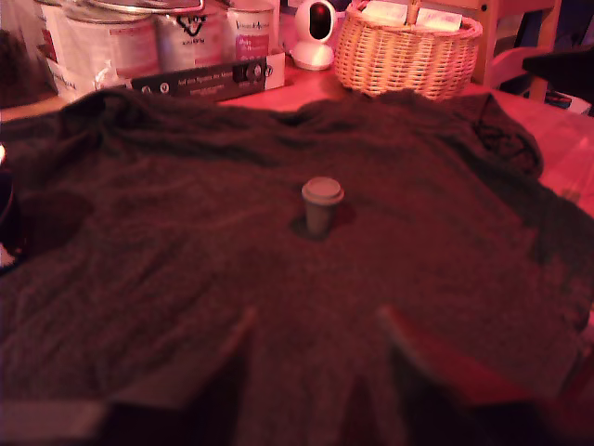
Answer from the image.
Q1. If I'm looking through this camera, how far away is the dark box at 209,76? Answer in a sentence.
A1. The estimated depth of the dark box at 209,76 from the camera is 0.593 metres.

Q2. For the spot at 580,281 and the table at 564,165, whose distance to the camera is larger? Answer in a sentence.
A2. Between the spot at 580,281 and the table at 564,165, the object deeper in the scene is the table at 564,165.

Q3. Of the spot at 465,47 and the spot at 142,362, is the latter farther from the camera? Write 1 for yes and 0 for no.
A3. 0

Q4. For this image, determine the depth of the spot at 417,164. Answer in a sentence.
A4. The distance from the camera to the spot at 417,164 is 0.443 metres.

